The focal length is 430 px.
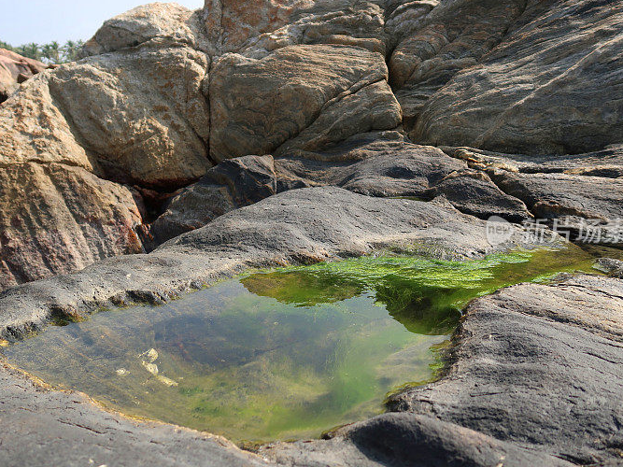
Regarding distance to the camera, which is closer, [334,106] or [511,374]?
[511,374]

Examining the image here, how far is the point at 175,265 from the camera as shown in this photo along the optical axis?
4912mm

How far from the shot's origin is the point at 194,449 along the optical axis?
79.8 inches

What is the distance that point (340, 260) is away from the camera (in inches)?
219

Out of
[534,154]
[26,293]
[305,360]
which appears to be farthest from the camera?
[534,154]

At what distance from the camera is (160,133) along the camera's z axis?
37.6 ft

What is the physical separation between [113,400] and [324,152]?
877 centimetres

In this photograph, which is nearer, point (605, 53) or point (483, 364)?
point (483, 364)

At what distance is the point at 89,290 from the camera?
422cm

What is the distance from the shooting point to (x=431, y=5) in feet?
44.6

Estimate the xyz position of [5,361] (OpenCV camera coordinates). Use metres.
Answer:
(-2.23, 0.93, 3.16)

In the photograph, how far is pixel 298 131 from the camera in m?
11.5

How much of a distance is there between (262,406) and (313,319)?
131cm

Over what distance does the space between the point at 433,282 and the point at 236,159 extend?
229 inches

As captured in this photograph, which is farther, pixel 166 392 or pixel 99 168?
pixel 99 168

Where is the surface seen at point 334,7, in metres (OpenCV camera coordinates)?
(0.77, -7.44, 14.06)

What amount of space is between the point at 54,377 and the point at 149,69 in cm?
1093

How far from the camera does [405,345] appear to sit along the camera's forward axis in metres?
3.45

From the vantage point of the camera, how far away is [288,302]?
431 centimetres

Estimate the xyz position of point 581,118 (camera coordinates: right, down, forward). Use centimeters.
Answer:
(548, -234, 857)

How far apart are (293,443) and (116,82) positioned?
38.1 feet

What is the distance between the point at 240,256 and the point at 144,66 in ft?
30.1

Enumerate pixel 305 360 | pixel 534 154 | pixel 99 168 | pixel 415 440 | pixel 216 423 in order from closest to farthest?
pixel 415 440
pixel 216 423
pixel 305 360
pixel 534 154
pixel 99 168
